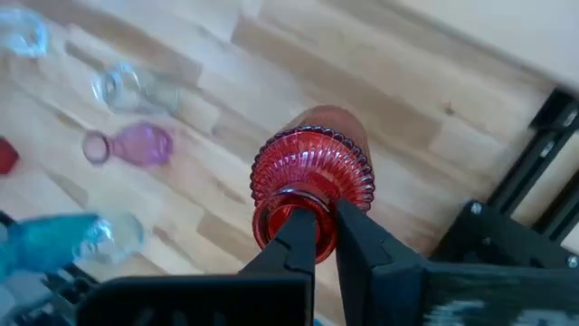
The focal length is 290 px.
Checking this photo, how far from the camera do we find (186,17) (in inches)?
15.78

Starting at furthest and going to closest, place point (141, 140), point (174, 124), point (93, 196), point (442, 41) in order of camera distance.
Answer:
1. point (93, 196)
2. point (174, 124)
3. point (141, 140)
4. point (442, 41)

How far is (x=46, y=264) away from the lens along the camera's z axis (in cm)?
39.1

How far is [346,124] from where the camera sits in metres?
0.157

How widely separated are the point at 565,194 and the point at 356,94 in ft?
0.806

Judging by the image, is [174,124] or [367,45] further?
[174,124]

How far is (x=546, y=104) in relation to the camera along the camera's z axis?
12.44 inches

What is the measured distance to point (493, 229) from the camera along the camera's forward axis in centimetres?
31.7

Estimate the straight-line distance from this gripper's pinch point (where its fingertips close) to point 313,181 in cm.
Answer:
1.3

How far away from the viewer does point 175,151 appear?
42.9cm

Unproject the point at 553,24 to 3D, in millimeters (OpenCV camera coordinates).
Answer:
(272, -146, 307)

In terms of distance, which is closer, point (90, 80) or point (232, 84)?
point (232, 84)

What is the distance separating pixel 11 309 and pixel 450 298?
0.641 meters

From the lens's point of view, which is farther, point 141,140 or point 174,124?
point 174,124

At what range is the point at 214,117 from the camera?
40.8 cm

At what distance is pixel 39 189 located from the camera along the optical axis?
1.645ft

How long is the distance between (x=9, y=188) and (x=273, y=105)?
1.680 feet

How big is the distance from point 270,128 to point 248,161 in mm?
56

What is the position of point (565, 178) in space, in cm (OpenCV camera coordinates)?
(28.7, 1.6, 30.8)

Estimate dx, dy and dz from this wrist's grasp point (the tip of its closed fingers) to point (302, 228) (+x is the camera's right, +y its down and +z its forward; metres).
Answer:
(-0.009, -0.001, -0.029)

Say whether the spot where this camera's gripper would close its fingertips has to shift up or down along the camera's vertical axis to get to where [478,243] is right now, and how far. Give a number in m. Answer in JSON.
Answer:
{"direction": "down", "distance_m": 0.069}

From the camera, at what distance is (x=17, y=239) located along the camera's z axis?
1.231ft

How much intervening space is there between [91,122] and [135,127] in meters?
0.139

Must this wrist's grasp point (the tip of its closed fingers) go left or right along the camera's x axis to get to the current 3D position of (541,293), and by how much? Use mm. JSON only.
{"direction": "right", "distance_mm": 19}

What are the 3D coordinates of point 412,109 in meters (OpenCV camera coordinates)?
(0.140, -0.065, 0.348)

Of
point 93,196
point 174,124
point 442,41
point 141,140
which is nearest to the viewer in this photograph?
point 442,41

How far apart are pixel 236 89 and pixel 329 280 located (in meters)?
0.290
